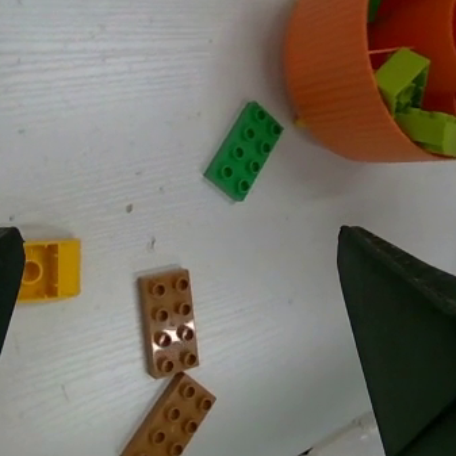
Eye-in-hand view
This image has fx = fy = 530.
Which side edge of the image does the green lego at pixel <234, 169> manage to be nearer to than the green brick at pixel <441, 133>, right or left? left
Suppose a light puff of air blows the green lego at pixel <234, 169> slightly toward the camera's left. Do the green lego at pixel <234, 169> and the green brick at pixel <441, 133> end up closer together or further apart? further apart
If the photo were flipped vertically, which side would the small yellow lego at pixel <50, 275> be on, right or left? left
